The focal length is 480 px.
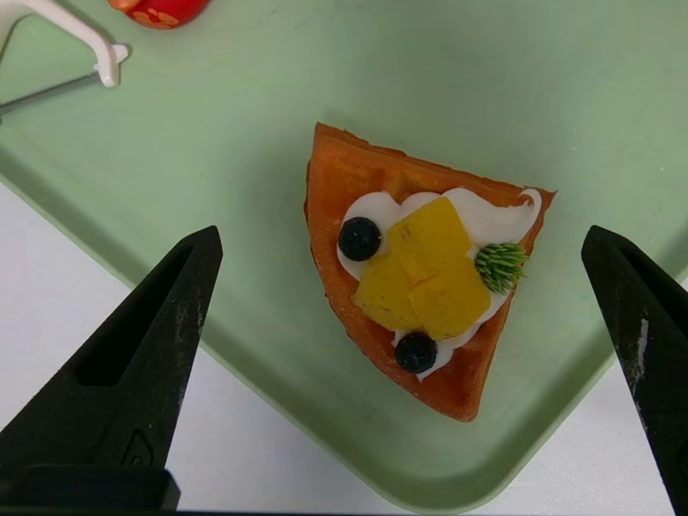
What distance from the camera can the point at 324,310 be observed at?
19.3cm

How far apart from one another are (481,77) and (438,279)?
94 millimetres

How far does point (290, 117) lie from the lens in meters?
0.193

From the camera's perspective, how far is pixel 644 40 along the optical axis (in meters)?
0.176

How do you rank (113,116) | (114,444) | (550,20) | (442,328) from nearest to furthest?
1. (114,444)
2. (442,328)
3. (550,20)
4. (113,116)

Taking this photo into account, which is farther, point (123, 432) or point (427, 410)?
point (427, 410)

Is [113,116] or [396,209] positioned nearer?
[396,209]

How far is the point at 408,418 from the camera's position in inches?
7.50

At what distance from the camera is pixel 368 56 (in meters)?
0.188

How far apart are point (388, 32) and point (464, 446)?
0.168 meters

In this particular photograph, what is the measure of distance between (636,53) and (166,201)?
0.636ft

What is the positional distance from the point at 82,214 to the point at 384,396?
14.8 centimetres

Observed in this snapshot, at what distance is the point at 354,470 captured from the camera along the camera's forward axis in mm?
187

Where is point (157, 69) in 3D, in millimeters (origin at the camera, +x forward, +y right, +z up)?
(199, -77, 78)

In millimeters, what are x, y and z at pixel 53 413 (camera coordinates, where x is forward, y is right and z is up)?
(68, -41, -22)

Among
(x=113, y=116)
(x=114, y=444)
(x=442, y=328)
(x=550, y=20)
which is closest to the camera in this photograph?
(x=114, y=444)

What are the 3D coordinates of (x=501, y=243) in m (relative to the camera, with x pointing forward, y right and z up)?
(0.142, 0.048, 0.004)

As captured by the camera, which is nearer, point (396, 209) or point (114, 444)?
point (114, 444)

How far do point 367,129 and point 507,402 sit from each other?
122 millimetres

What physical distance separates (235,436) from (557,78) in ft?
0.637

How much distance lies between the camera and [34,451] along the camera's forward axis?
0.062 metres

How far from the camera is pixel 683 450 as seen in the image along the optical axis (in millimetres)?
75

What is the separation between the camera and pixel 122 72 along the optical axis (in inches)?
7.90
